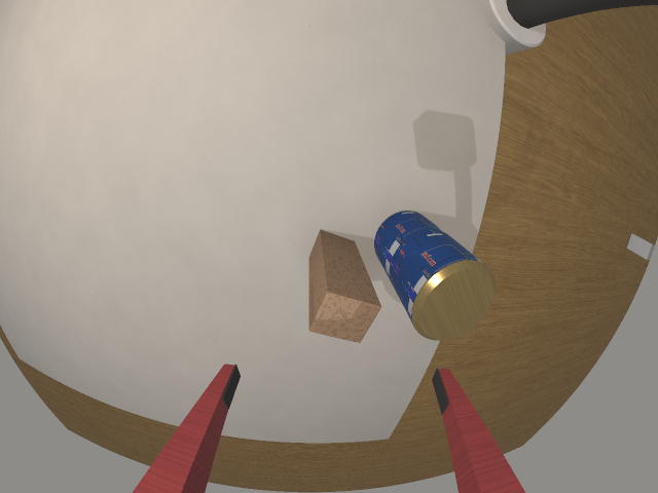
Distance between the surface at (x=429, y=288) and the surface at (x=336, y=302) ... 2 in
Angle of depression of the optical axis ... 67 degrees
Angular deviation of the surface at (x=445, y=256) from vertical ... 0 degrees
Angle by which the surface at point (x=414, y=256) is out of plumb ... 0 degrees
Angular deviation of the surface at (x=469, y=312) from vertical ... 90 degrees
